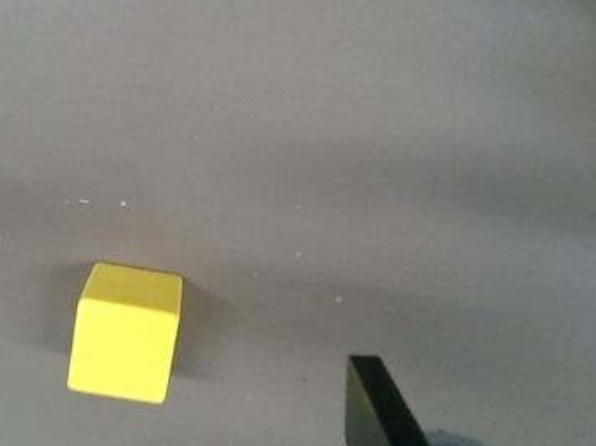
breadth of the block near (x=125, y=330) (millimeters)	51
the block near (x=125, y=330) depth (from camera) (millimeters)	321
